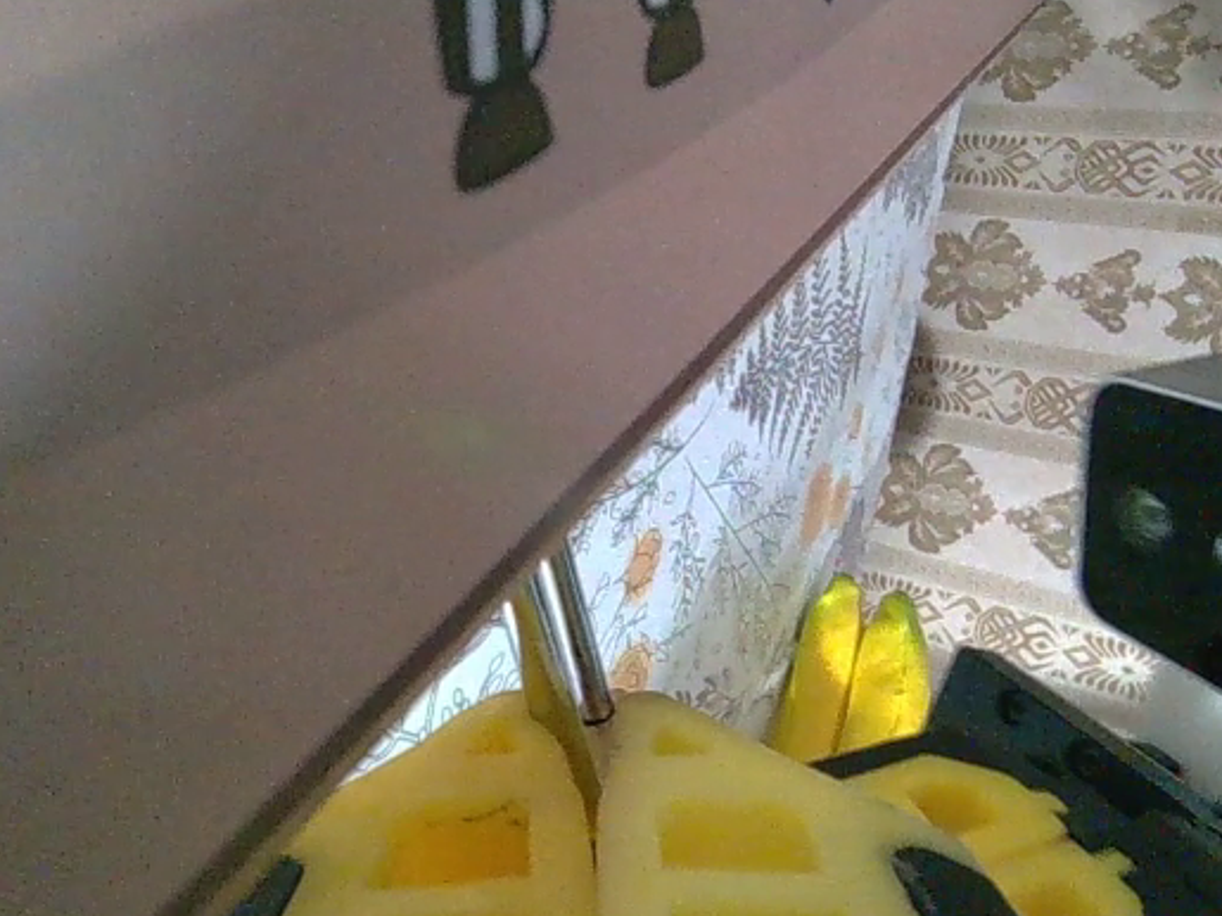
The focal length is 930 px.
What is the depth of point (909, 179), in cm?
44.9
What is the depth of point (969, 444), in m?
0.564
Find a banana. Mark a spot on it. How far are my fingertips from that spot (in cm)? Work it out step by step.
Where the fingertips would meet: at (602, 745), depth ≈ 9.4 cm
Banana: at (810, 713), depth ≈ 41.2 cm
Ahead = object depth − fingertip depth = 41.2 − 9.4 = 31.8 cm
Right of the fingertips ≈ 9.9 cm
Down from the fingertips ≈ 10.2 cm
Total distance = √(ahead² + right² + down²) = √(31.8² + 9.9² + 10.2²) = 34.8 cm
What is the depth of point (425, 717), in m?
0.187
